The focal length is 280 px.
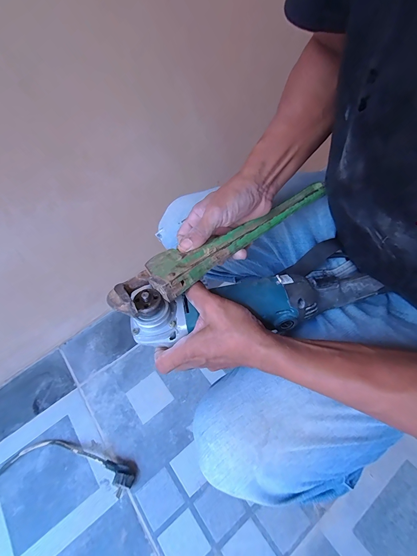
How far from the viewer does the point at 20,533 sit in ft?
1.75

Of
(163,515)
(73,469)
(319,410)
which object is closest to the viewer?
(319,410)

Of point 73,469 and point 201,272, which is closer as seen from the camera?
point 201,272

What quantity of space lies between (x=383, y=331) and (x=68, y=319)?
0.68 metres

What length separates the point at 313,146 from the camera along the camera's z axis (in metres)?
0.36

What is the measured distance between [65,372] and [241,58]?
2.734 ft

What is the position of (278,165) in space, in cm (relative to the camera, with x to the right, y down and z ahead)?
(8.6, -13.8, 34.3)

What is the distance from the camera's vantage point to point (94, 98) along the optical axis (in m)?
0.48

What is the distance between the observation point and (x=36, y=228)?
549 mm

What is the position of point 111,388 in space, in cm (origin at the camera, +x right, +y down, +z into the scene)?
(-23.4, 26.5, 67.3)

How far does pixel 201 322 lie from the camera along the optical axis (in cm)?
29.6

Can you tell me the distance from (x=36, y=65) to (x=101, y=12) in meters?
0.12

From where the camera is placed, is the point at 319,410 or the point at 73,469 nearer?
the point at 319,410

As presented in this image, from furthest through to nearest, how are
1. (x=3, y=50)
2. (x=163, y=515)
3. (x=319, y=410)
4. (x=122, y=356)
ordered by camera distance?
(x=122, y=356), (x=163, y=515), (x=3, y=50), (x=319, y=410)

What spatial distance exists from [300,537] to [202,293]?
1.679 feet

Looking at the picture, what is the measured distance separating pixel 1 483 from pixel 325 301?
732mm

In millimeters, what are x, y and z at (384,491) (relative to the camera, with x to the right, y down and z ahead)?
(333, 404, 529)

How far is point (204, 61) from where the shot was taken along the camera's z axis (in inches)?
22.12

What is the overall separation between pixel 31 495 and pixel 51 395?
0.19 m

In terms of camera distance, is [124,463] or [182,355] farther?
[124,463]

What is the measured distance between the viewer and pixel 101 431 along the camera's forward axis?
0.62 meters

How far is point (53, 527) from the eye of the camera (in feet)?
1.75

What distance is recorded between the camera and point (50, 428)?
631mm
